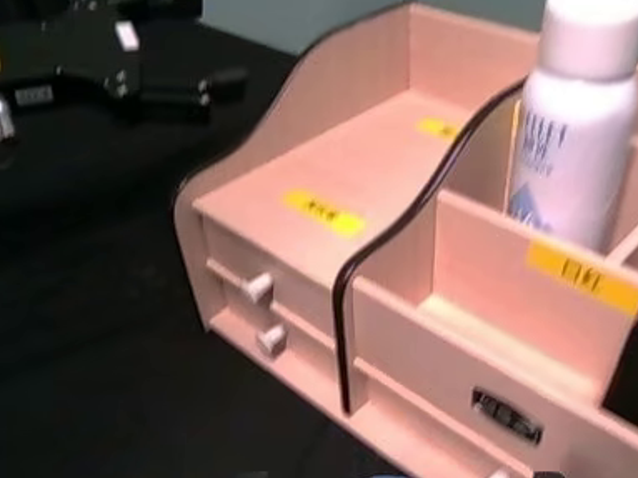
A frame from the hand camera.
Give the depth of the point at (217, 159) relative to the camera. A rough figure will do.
It's 34 cm away.
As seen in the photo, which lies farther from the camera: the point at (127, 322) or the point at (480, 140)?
The point at (127, 322), by depth.
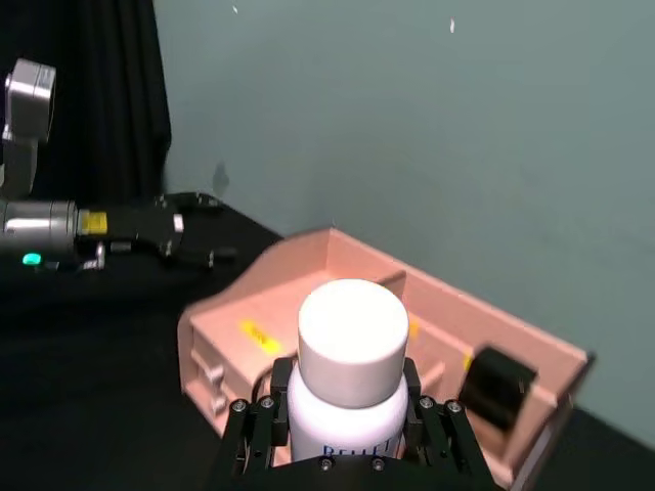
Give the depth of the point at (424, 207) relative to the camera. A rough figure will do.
It's 54 cm away.
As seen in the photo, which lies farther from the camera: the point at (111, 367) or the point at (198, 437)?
The point at (111, 367), by depth.
